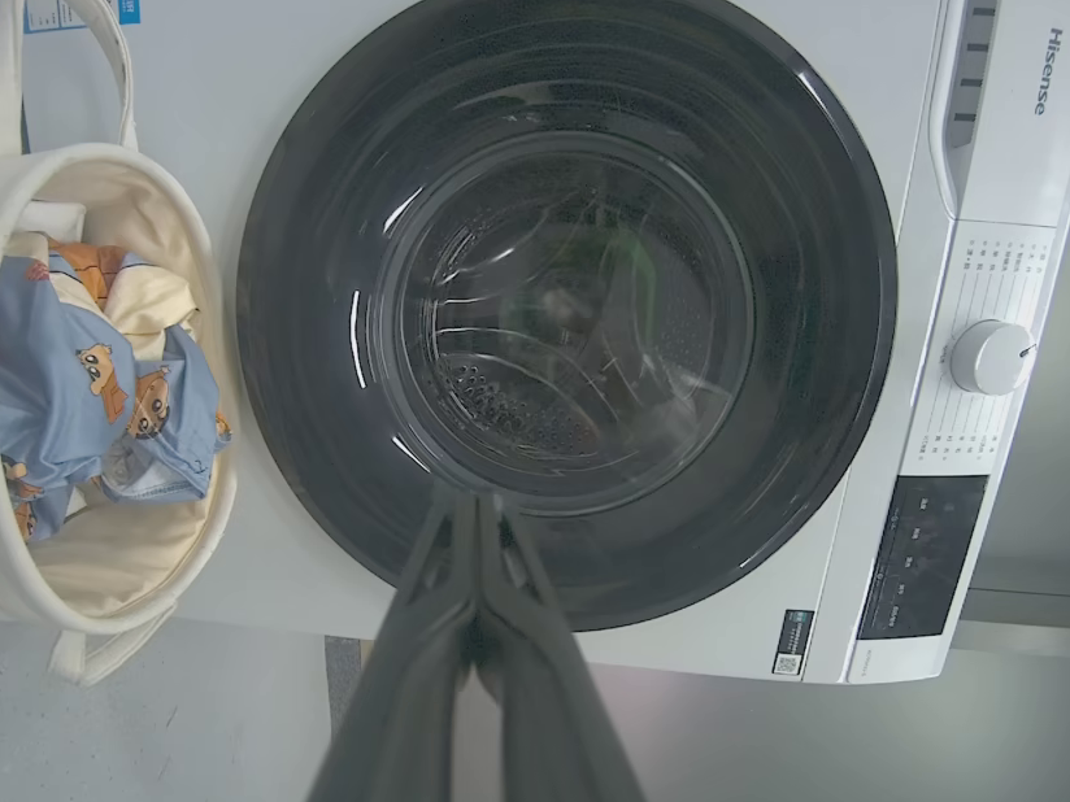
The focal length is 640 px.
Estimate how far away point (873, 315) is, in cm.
43.2
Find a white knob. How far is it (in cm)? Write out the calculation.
Location: (990, 360)
Endpoints: (954, 345), (1028, 369)
Span in the image = √((1028 − 954)² + (369 − 345)²) = 78 px
Real span ≈ 5.3 cm
Distance from the camera = focal length × real span ÷ span in the image = 640 × 5.3 ÷ 78 = 43.5 cm
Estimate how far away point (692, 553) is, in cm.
51.4
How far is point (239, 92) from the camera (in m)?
0.476
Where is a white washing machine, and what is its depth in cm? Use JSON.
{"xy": [787, 145], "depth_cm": 42.4}
